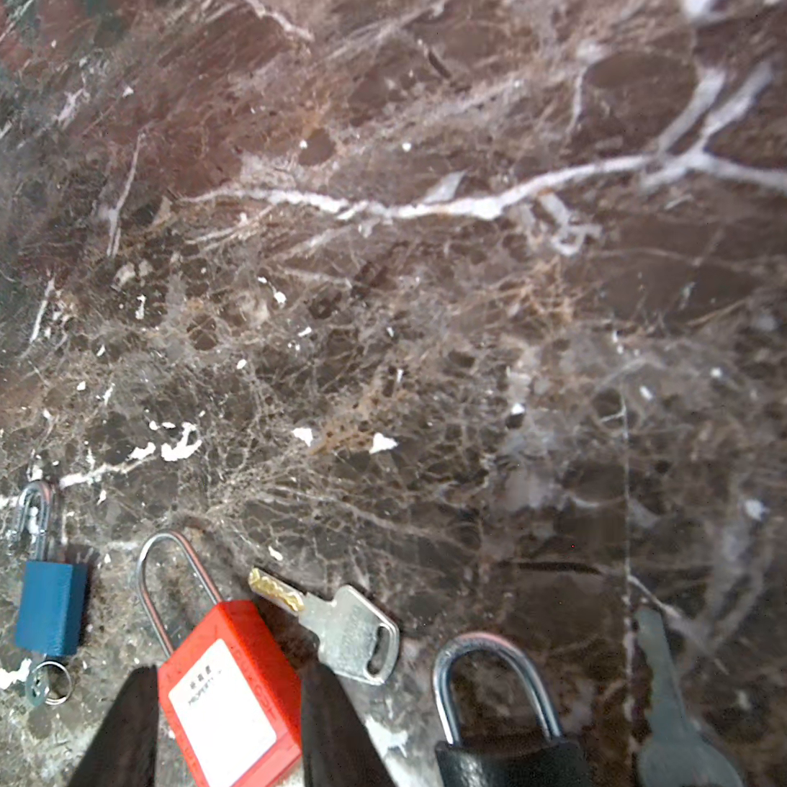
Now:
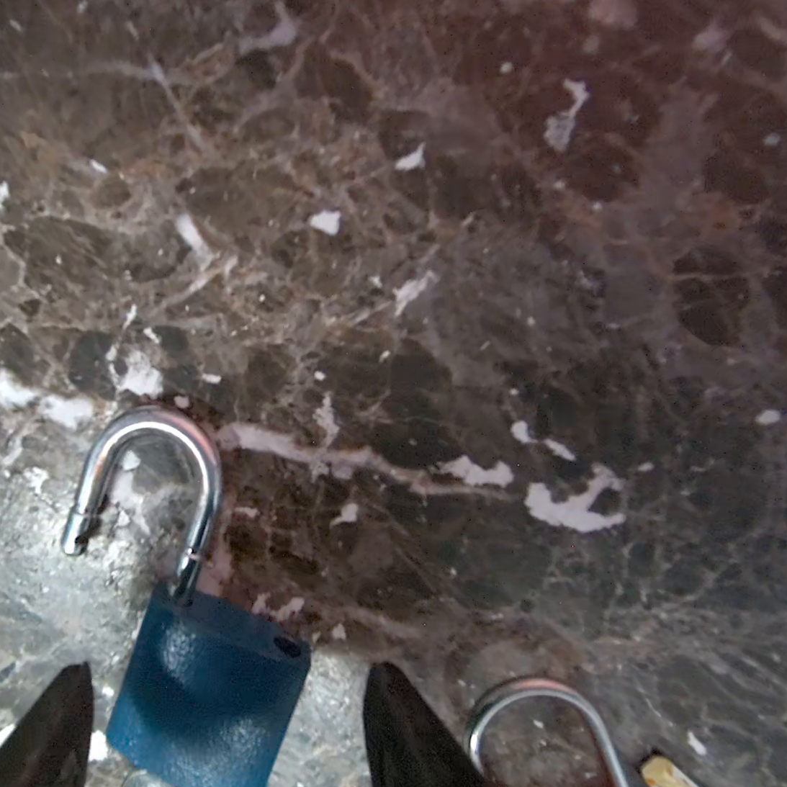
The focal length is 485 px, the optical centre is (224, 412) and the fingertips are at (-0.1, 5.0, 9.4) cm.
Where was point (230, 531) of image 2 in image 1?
[66, 526]
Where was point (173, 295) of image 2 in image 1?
[43, 438]
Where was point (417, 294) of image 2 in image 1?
[110, 393]
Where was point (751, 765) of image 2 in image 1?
[309, 555]
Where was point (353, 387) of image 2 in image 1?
[96, 440]
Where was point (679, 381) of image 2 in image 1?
[202, 371]
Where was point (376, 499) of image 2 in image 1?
[110, 484]
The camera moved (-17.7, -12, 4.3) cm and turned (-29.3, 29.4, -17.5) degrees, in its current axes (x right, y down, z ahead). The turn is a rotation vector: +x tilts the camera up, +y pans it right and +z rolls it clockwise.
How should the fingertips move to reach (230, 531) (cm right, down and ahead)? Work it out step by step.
In image 1: (66, 526)
Lens distortion: small
Corrected for the turn = (66, 526) rotated by (29.3, -29.4, 17.5) degrees = (-323, 130)
Shift in x = -323 - 230 = -553 px
Pixels from centre = -323 - 224 = -547 px
Depth = (focal length * move right - pixels from centre * move ahead) / shift = (485 * (-17.7) - (-547) * 4.3) / (-553) = (-8584.5 - (-2352.1)) / (-553) = -6232.4 / (-553) = 11.3 cm
Right of the camera: about 0.1 cm
Down from the camera: about 2.6 cm
From the fingertips = (right, down, depth) - fingertips = (0.1, 2.6, 11.3) - (-0.1, 5.0, 9.4) = (0.2, -2.4, 1.9) cm
Between the fingers? no
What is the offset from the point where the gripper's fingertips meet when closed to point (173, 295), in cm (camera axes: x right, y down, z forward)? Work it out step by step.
In image 1: (43, 438)
Lens distortion: small
Corrected for the turn = (43, 438) rotated by (29.3, -29.4, 17.5) degrees = (-386, -52)
Shift in x = -386 - 173 = -559 px
Pixels from centre = -386 - 224 = -610 px
Depth = (focal length * move right - pixels from centre * move ahead) / shift = (485 * (-17.7) - (-610) * 4.3) / (-559) = (-8584.5 - (-2623)) / (-559) = -5961.5 / (-559) = 10.7 cm
Right of the camera: about -1.1 cm
Down from the camera: about -2.4 cm
From the fingertips = (right, down, depth) - fingertips = (-1.1, -2.4, 10.7) - (-0.1, 5.0, 9.4) = (-1.0, -7.4, 1.3) cm
Between the fingers? no
